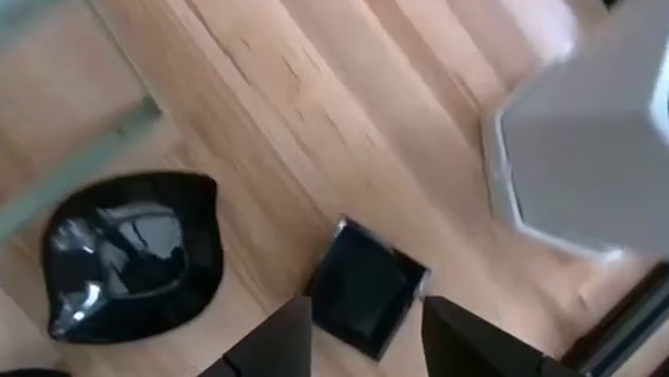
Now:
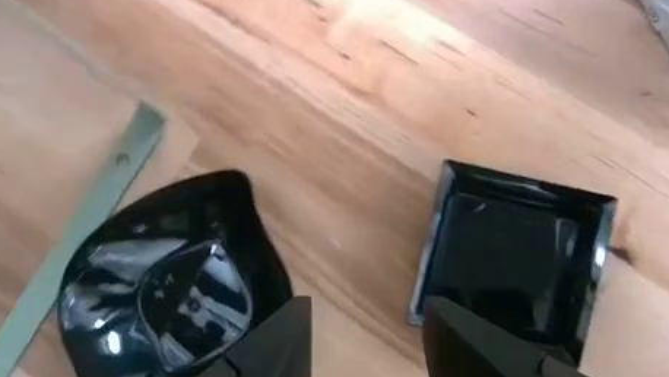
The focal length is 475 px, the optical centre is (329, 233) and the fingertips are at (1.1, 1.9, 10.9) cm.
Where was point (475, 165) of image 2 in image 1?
[359, 224]
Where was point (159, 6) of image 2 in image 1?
[179, 22]
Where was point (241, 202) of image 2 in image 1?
[205, 199]
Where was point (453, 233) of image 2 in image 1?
[334, 261]
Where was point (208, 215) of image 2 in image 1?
[182, 202]
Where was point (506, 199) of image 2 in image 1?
[371, 250]
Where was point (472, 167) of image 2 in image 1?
[357, 224]
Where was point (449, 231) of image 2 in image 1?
[331, 259]
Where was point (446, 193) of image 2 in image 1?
[337, 234]
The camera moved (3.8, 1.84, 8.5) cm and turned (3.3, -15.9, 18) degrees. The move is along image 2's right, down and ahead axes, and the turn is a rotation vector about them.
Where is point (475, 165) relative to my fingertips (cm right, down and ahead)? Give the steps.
In image 1: (359, 224)
Lens distortion: small
Without the rotation = (359, 224) rotated by (-3.3, 15.9, -18) degrees = (495, 221)
Parallax in y = 221 - 165 = 56 px
Pixels from centre = 221 - 233 = -12 px
Depth = (focal length * move down - pixels from centre * move ahead) / parallax = (475 * 1.84 - (-12) * 8.5) / 56 = (874 - (-102)) / 56 = 976 / 56 = 17.4 cm
Right of the camera = (x - centre x) * depth / focal length = (475 - 329) * 17.4 / 475 = 5.3 cm
Down from the camera = (y - centre y) * depth / focal length = (165 - 233) * 17.4 / 475 = -2.5 cm
From the fingertips = (right, down, depth) - fingertips = (5.3, -2.5, 17.4) - (1.1, 1.9, 10.9) = (4.2, -4.4, 6.5) cm
Between the fingers? no
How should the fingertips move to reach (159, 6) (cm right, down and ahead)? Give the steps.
In image 1: (179, 22)
Lens distortion: small
Without the rotation = (179, 22) rotated by (-3.3, 15.9, -18) degrees = (267, 97)
Parallax in x = 267 - 159 = 108 px
Pixels from centre = 267 - 329 = -62 px
Depth = (focal length * move right - pixels from centre * move ahead) / parallax = (475 * 3.8 - (-62) * 8.5) / 108 = (1805 - (-527)) / 108 = 2332 / 108 = 21.6 cm
Right of the camera = (x - centre x) * depth / focal length = (159 - 329) * 21.6 / 475 = -7.7 cm
Down from the camera = (y - centre y) * depth / focal length = (6 - 233) * 21.6 / 475 = -10.3 cm
From the fingertips = (right, down, depth) - fingertips = (-7.7, -10.3, 21.6) - (1.1, 1.9, 10.9) = (-8.8, -12.2, 10.7) cm
Between the fingers? no
